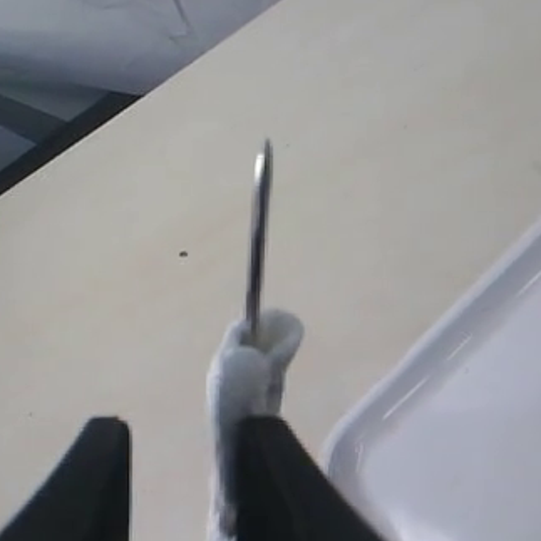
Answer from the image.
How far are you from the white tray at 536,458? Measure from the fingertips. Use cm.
It's 25.9 cm.
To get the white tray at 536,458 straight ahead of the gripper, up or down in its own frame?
Go down.
